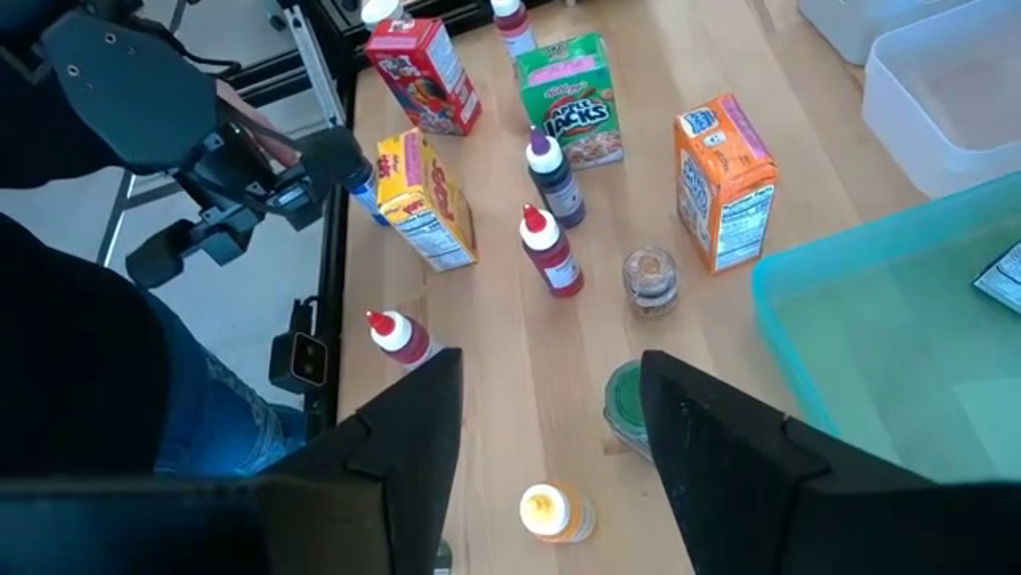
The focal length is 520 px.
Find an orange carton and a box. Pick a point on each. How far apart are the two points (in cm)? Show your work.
Orange carton: pixel (721, 154), depth ≈ 33.0 cm
Box: pixel (409, 48), depth ≈ 48.7 cm
Difference in the image plane ≈ 26.8 cm
Depth difference = 48.7 − 33.0 = 15.7 cm
Straight-line distance = √(difference in the image plane² + depth difference²) = √(26.8² + 15.7²) = 31.1 cm
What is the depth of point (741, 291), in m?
0.41
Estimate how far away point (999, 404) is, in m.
0.33
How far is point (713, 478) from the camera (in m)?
0.08
